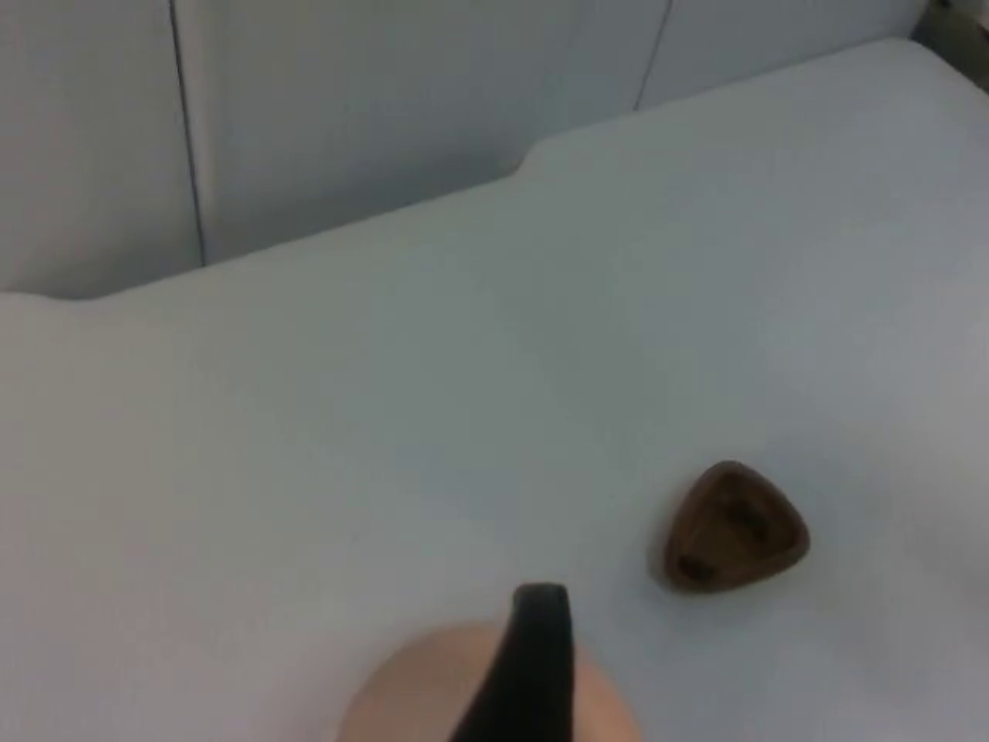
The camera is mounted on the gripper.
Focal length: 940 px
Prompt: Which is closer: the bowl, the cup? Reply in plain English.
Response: That's the bowl.

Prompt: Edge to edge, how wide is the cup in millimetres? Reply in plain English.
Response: My estimate is 65mm.

